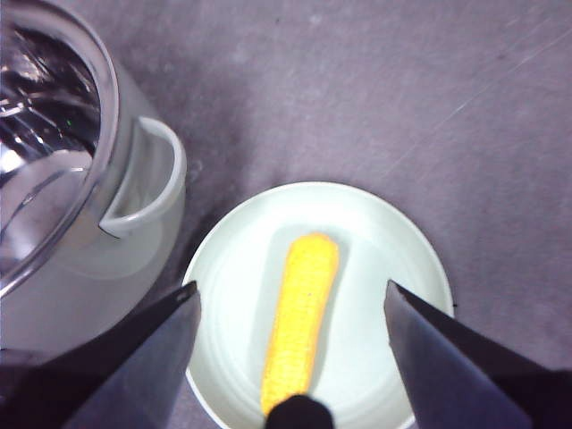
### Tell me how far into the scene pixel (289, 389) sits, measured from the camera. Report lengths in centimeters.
26.7

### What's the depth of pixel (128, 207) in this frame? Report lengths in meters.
0.240

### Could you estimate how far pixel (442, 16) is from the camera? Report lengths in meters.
0.420

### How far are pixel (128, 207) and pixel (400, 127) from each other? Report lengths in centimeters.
25.3

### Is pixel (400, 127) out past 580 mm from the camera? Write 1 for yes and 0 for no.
0

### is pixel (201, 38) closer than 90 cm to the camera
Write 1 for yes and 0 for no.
1

